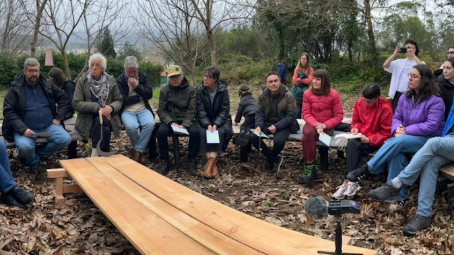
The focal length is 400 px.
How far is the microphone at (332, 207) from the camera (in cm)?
208.8
